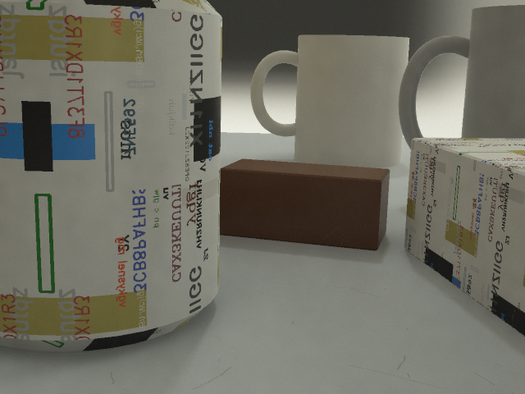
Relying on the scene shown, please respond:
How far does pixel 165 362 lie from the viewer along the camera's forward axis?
18.8cm

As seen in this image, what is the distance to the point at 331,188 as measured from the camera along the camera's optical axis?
30.0 centimetres

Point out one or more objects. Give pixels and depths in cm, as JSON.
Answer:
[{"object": "mug", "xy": [341, 99], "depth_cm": 51.0}]

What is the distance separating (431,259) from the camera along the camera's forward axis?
27.6 cm

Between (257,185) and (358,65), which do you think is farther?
(358,65)

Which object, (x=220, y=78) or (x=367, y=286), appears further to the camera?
(x=367, y=286)

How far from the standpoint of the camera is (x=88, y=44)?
0.17 m

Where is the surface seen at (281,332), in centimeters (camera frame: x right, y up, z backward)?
(0.6, -4.1, -21.0)

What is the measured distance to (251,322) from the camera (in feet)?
0.71

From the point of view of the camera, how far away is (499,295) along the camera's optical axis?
224 millimetres

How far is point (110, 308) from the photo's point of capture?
187 mm

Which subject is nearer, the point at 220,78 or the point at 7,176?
the point at 7,176

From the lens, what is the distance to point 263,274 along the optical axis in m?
0.26

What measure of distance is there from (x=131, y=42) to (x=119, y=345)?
8.5 cm

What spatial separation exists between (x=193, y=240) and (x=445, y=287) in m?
0.10

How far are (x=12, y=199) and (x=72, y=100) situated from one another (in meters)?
0.03

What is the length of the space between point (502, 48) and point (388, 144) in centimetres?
18.2

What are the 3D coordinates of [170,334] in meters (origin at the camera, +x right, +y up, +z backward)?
(-0.028, -0.041, -0.206)
